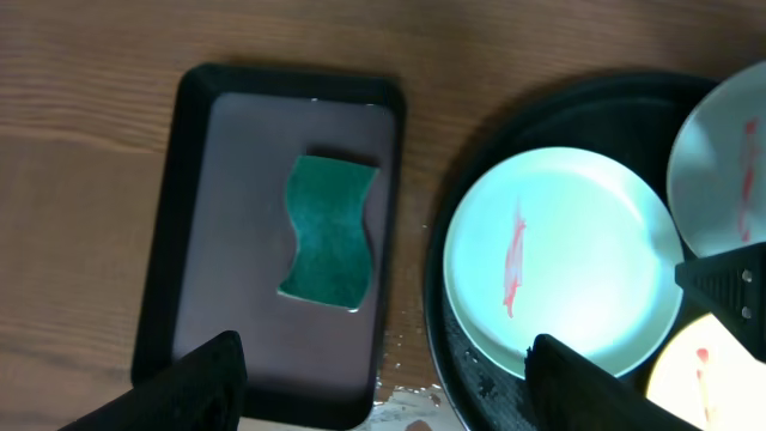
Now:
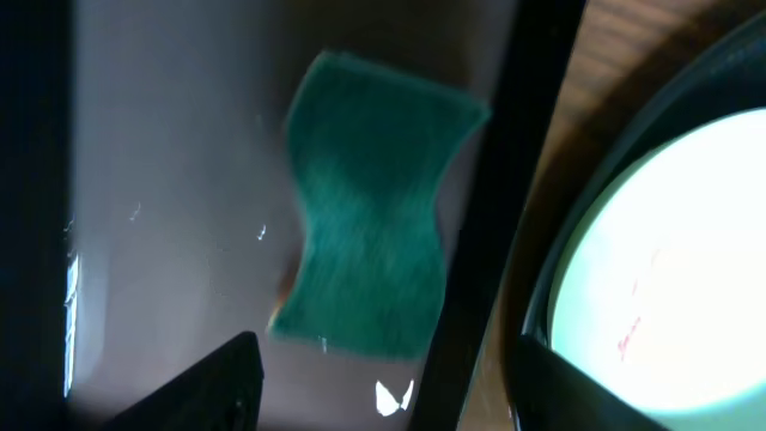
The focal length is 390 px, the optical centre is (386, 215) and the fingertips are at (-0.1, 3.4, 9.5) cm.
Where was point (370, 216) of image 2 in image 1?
[323, 225]
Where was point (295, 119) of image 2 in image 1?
[289, 184]
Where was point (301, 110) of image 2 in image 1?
[290, 180]
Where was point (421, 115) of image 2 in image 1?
[344, 175]
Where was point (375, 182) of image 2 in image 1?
[325, 207]
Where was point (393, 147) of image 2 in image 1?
[332, 191]
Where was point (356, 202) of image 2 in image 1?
[317, 219]
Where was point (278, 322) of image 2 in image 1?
[281, 287]
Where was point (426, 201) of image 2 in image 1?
[354, 218]
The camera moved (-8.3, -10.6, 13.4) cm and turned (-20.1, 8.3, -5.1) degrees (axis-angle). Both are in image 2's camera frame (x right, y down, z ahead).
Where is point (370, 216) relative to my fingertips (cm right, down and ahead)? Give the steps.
Match in image 1: (323, 225)
Lens distortion: small
Corrected for the turn = (323, 225) rotated by (20.1, -8.3, 5.1) degrees = (263, 72)
Parallax in y = 72 - 216 = -144 px
Pixels from centre = 72 - 215 = -143 px
Depth = (focal length · move down - pixels from centre · move ahead) / parallax = (390 · (-10.6) - (-143) · 13.4) / (-144) = (-4134 - (-1916.2)) / (-144) = -2217.8 / (-144) = 15.4 cm
Right of the camera = (x - centre x) · depth / focal length = (370 - 386) · 15.4 / 390 = -0.6 cm
Down from the camera = (y - centre y) · depth / focal length = (216 - 215) · 15.4 / 390 = 0.0 cm
From the fingertips = (right, down, depth) - fingertips = (-0.6, 0.0, 15.4) - (-0.1, 3.4, 9.5) = (-0.5, -3.4, 5.9) cm
Between the fingers? no
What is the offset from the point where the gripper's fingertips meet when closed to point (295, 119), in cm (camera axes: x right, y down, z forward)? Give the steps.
Match in image 1: (289, 184)
Lens distortion: small
Corrected for the turn = (289, 184) rotated by (20.1, -8.3, 5.1) degrees = (222, 17)
Parallax in y = 17 - 119 = -102 px
Pixels from centre = 17 - 215 = -198 px
Depth = (focal length · move down - pixels from centre · move ahead) / parallax = (390 · (-10.6) - (-198) · 13.4) / (-102) = (-4134 - (-2653.2)) / (-102) = -1480.8 / (-102) = 14.5 cm
Right of the camera = (x - centre x) · depth / focal length = (295 - 386) · 14.5 / 390 = -3.4 cm
Down from the camera = (y - centre y) · depth / focal length = (119 - 215) · 14.5 / 390 = -3.6 cm
From the fingertips = (right, down, depth) - fingertips = (-3.4, -3.6, 14.5) - (-0.1, 3.4, 9.5) = (-3.3, -7.0, 5.0) cm
Between the fingers? no
